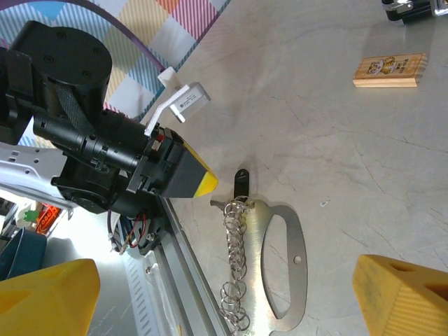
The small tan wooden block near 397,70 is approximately 3 cm in width.
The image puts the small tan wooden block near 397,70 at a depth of 27 cm.
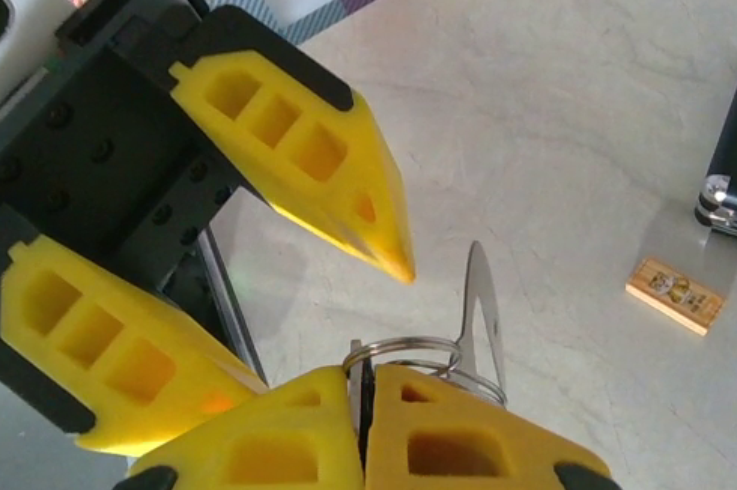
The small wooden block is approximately 3 cm in width.
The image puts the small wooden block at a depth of 43 cm.
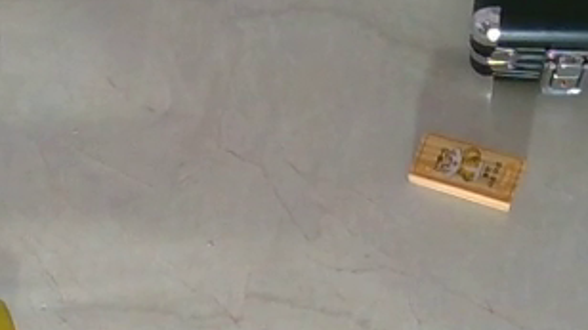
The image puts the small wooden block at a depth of 43 cm.
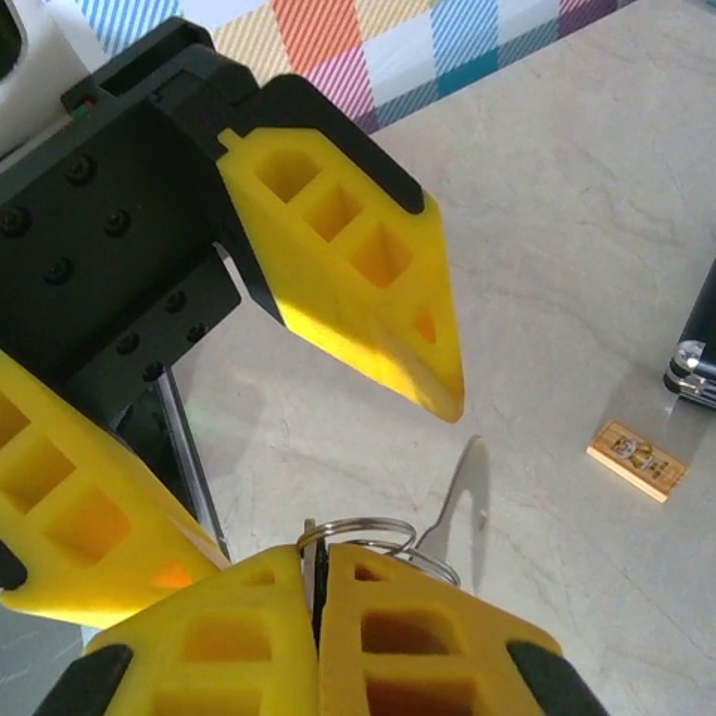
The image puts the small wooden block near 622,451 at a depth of 42 cm.
